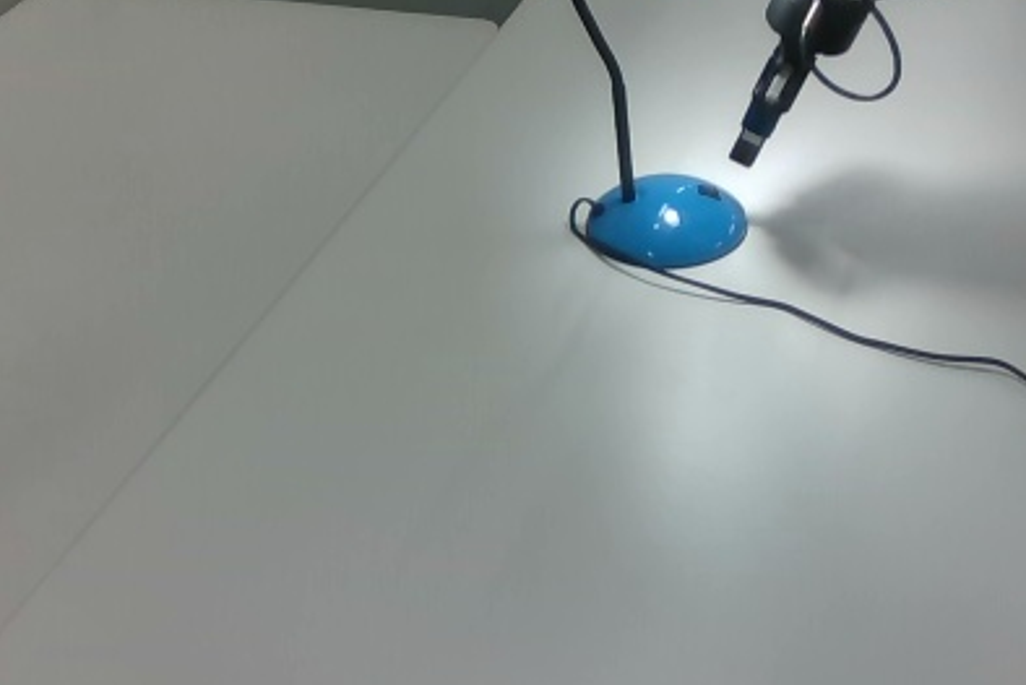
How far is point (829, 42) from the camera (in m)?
1.247
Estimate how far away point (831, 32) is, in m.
1.240
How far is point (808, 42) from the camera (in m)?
1.247
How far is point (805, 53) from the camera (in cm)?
125.3
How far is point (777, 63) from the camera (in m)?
1.262
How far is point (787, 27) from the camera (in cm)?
124.9
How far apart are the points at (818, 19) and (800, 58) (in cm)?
3.5
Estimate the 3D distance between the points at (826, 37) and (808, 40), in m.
0.014
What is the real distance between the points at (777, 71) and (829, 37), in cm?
4.8
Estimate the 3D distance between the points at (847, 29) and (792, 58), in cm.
4.7
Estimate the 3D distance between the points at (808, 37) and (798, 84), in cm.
5.2
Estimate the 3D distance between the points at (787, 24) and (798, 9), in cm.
1.6
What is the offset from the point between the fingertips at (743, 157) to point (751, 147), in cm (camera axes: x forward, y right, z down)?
-2.3, 0.3, -0.5
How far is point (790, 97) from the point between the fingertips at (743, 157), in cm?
8.0
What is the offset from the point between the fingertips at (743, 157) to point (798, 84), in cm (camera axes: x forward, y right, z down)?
-7.4, 3.2, -4.9
